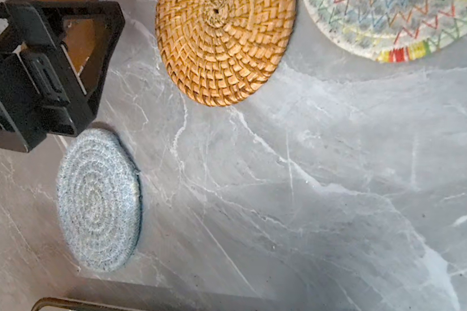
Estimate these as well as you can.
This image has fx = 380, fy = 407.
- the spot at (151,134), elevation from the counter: 0.0 centimeters
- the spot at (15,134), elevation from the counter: 9.2 centimeters
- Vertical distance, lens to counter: 19.3 centimeters
